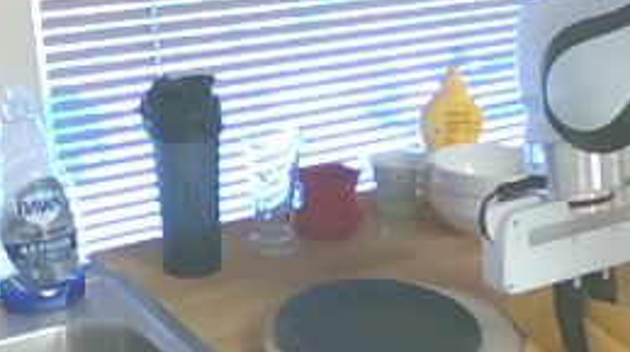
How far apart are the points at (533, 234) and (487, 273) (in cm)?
5.2
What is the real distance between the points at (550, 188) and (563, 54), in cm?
16.0
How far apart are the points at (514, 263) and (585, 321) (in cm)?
10.6
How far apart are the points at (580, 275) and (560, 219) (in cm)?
6.0
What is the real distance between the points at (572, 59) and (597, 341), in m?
0.309
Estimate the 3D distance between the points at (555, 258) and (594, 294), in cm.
6.8
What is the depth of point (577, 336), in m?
0.898
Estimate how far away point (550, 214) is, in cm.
85.0
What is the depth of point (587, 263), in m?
0.873
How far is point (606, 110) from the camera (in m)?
0.699
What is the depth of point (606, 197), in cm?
85.2
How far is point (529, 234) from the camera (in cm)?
84.8
